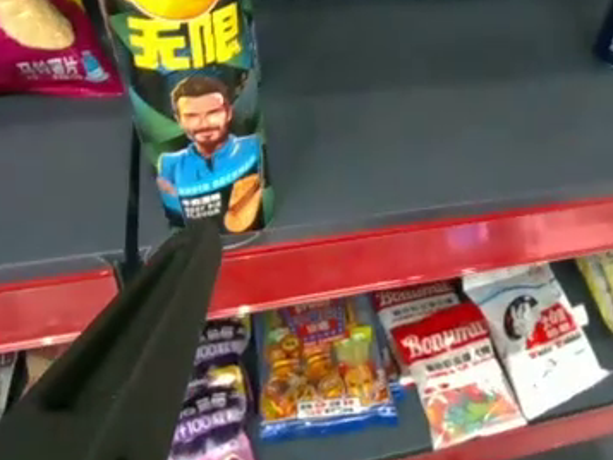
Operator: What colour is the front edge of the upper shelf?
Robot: The front edge of the upper shelf is red.
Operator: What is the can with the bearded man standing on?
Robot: The can is standing on the upper grey shelf, near its front edge.
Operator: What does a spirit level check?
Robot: Whether a surface is level or plumb.
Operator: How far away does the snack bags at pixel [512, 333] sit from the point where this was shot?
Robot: 0.712 m
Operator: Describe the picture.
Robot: A dark gripper reaches towards store shelves with red edges, where a can showing a cartoon bearded man stands above a row of colourful snack and candy packets.
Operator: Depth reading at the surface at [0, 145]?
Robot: 0.423 m
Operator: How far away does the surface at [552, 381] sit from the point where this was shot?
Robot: 0.690 m
